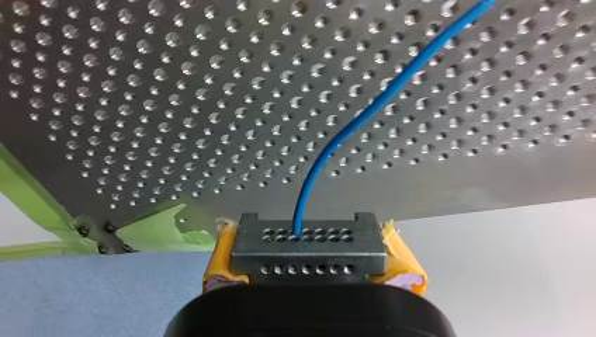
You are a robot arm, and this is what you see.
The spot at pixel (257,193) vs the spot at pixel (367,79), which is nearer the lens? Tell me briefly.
The spot at pixel (367,79), by the look of it.
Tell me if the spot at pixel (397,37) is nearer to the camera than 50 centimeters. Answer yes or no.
yes
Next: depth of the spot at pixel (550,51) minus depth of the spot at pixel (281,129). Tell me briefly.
Something like -5.5 centimeters.
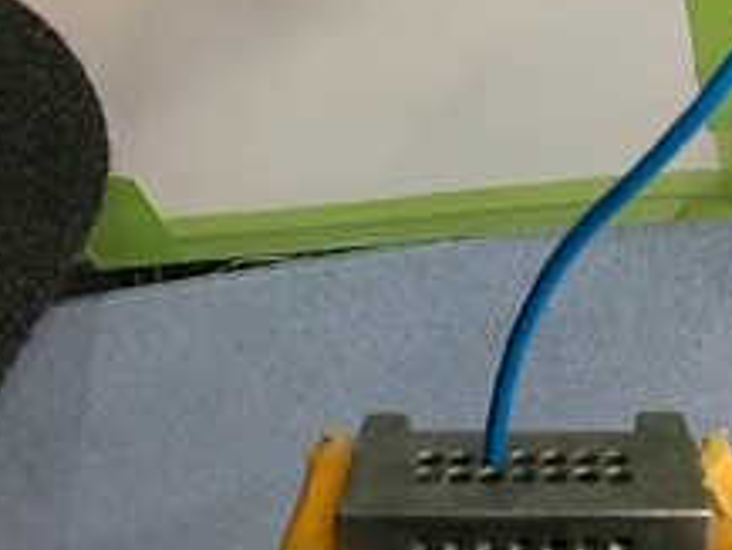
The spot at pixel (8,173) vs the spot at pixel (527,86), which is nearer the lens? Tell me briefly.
The spot at pixel (527,86), by the look of it.
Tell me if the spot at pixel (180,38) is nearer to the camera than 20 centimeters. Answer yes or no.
no
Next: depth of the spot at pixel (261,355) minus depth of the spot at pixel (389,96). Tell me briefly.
Something like 10.3 centimeters.
